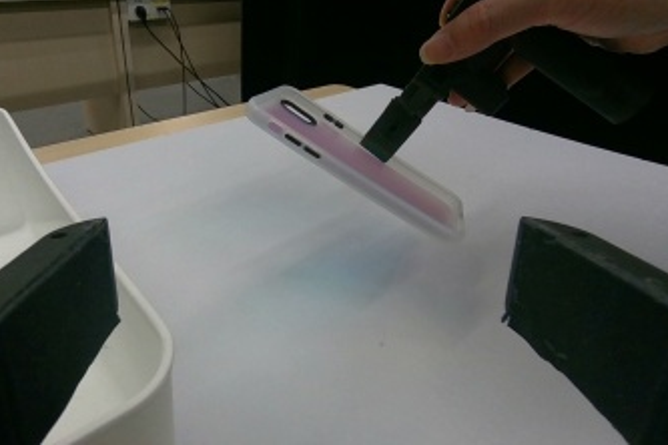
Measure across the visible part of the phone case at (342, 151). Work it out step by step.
Physical size ~ 14.8 cm
Edges: (257, 95), (463, 231)
Size in the image = sqrt((463 - 257)**2 + (231 - 95)**2) = 247 px
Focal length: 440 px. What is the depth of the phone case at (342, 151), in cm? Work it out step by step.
Depth = focal length * physical size / size in the image = 440 * 14.8 / 247 = 26.4 cm
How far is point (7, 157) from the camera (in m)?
0.303
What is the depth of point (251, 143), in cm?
50.9
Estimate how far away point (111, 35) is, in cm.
166.5
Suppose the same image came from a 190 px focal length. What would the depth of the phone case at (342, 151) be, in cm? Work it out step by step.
Depth = focal length * physical size / size in the image = 190 * 14.8 / 247 = 11.4 cm
